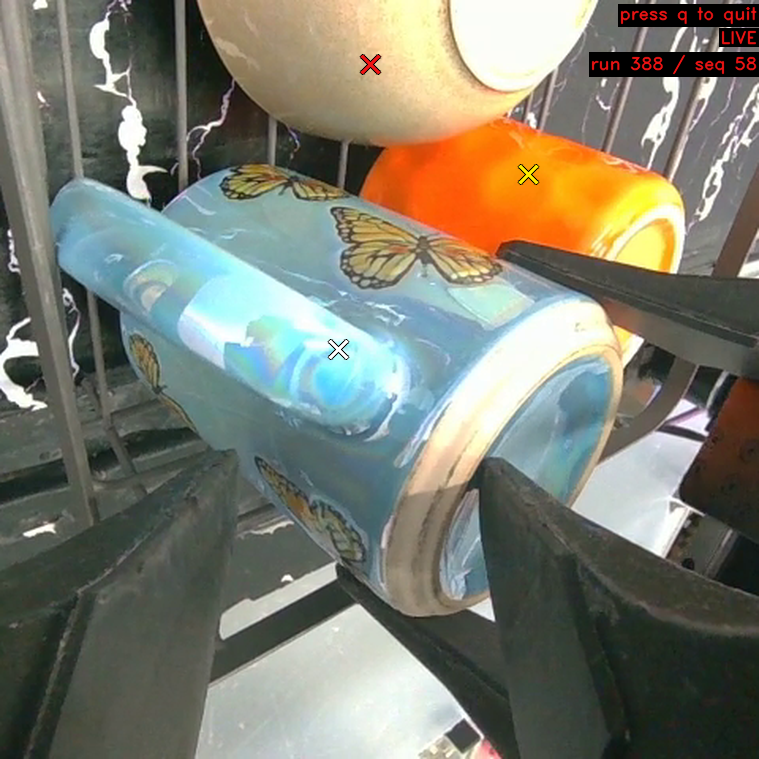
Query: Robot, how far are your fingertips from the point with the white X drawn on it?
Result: around 3.6 cm
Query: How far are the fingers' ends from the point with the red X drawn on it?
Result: around 8.9 cm
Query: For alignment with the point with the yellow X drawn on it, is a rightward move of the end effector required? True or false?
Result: true
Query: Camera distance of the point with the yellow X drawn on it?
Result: around 18.8 cm
